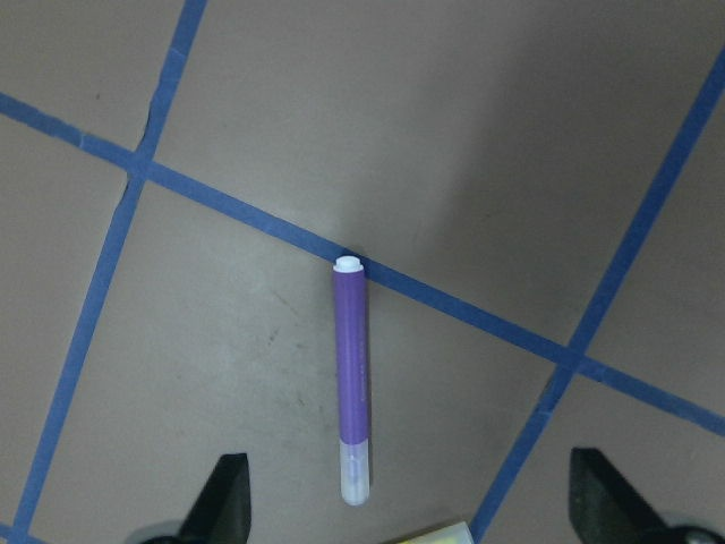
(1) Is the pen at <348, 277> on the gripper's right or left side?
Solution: Left for the pen at <348, 277>.
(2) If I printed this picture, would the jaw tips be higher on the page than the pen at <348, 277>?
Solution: No.
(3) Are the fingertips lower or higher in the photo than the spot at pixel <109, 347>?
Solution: In the photo, the fingertips appear lower than the spot at pixel <109, 347>.
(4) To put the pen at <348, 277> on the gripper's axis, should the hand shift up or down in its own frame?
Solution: You'd move up.
